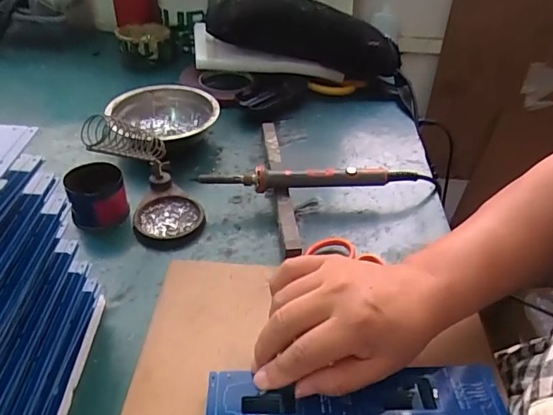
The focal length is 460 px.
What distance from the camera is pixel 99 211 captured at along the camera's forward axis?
0.43 meters

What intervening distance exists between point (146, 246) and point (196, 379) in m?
0.15

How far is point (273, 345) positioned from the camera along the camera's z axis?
0.29m

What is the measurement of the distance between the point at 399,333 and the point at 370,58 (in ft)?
1.53

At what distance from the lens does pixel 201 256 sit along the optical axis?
41.9cm

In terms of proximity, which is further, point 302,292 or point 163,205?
point 163,205

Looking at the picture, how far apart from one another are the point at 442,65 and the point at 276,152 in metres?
0.38

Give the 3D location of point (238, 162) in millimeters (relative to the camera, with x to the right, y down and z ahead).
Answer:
(-43, -51, 527)

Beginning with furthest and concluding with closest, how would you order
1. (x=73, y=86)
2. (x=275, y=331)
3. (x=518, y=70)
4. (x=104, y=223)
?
(x=518, y=70)
(x=73, y=86)
(x=104, y=223)
(x=275, y=331)

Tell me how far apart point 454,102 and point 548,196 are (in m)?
0.50

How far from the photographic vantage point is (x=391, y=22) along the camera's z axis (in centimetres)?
70.5

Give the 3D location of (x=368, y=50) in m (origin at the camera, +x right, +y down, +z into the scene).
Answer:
(0.128, -0.218, 0.635)

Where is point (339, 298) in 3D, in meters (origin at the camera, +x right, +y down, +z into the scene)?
(0.039, 0.056, 0.284)

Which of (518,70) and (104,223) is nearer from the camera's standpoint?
(104,223)

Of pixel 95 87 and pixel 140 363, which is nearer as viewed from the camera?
pixel 140 363

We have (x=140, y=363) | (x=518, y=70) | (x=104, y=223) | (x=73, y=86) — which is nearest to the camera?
(x=140, y=363)

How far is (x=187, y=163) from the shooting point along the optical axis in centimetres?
52.6

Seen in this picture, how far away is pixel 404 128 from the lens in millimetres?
583

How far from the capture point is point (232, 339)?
1.166 ft

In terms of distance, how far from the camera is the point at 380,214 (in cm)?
49.2

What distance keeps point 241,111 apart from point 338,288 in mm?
340

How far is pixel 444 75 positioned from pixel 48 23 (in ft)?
2.03

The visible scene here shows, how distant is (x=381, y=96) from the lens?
24.77 inches
